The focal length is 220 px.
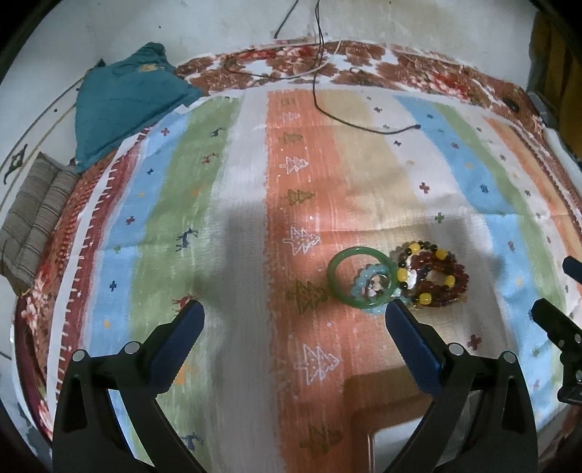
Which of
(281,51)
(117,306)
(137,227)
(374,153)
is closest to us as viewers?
(117,306)

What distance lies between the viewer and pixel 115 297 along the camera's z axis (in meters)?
0.222

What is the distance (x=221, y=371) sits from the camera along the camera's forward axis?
0.182 m

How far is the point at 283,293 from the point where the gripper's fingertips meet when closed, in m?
0.094

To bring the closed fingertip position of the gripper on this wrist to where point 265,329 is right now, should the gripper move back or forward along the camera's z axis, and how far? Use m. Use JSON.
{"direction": "forward", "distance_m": 0.072}

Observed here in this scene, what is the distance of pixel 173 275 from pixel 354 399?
239 mm

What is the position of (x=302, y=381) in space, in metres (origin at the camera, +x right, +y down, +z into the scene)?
(0.007, 0.128, 0.174)

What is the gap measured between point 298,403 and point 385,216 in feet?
0.763

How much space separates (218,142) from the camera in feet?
1.172

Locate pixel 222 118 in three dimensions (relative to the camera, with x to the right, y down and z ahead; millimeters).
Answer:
(-150, -251, 397)

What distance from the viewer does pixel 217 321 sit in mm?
209

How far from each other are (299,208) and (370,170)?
0.129 metres

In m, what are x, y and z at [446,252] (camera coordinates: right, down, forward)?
(0.192, 0.015, 0.236)

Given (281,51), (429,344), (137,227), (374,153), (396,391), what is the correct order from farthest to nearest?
(281,51) > (374,153) > (137,227) > (396,391) > (429,344)

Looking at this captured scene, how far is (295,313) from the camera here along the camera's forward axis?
21.0cm

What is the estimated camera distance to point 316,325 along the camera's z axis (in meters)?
0.204

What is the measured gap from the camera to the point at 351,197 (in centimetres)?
28.2

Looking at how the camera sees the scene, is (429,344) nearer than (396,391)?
Yes

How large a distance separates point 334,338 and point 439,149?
1.238 ft

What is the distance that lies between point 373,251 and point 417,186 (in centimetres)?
13.5

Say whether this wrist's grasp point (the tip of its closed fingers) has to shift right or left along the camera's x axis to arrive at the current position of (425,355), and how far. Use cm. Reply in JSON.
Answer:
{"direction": "right", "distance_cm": 4.9}

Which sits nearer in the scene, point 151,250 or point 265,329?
point 265,329

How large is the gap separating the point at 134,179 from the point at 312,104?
0.389 meters

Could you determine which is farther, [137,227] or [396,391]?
[137,227]

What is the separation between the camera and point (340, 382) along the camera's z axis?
174 millimetres

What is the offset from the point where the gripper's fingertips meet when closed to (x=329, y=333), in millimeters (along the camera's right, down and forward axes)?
(33, 54, 69)

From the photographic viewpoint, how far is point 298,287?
0.225m
